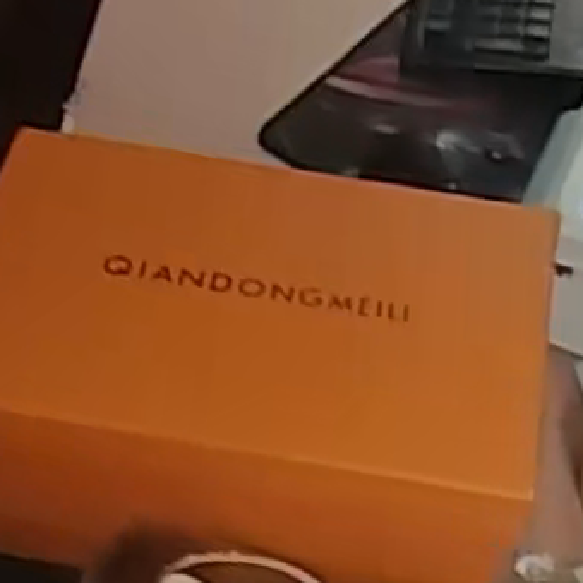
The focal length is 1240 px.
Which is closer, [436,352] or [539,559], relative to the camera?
[436,352]

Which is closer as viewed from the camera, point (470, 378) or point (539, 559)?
point (470, 378)

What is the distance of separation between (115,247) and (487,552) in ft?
0.801

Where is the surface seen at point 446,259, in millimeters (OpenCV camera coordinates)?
(75, -15, 599)

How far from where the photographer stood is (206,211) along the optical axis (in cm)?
61.2

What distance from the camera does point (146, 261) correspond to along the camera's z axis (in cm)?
60.7

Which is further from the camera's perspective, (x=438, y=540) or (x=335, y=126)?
(x=335, y=126)

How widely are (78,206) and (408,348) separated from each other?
0.178 meters

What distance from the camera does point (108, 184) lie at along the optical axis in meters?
0.627

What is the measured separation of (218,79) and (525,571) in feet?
2.260

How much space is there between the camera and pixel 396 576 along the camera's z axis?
647mm

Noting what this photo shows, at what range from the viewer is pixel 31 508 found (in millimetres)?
635

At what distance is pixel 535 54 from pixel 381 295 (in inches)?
15.11

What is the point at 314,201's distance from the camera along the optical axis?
616 mm

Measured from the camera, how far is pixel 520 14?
93.2 centimetres

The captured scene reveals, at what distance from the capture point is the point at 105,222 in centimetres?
61.6

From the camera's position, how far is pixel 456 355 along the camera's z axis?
57.9 cm

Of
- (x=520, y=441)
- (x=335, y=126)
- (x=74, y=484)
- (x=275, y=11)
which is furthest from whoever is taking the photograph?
(x=275, y=11)

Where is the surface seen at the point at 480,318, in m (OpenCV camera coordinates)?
(0.089, 0.012, 0.581)

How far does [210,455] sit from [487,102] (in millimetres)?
444

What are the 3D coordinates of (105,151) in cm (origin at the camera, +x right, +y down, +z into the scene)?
(-9.5, -7.1, 64.0)

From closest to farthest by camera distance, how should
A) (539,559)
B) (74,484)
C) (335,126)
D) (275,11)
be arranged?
(74,484)
(539,559)
(335,126)
(275,11)

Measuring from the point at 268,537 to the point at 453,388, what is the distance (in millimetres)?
127
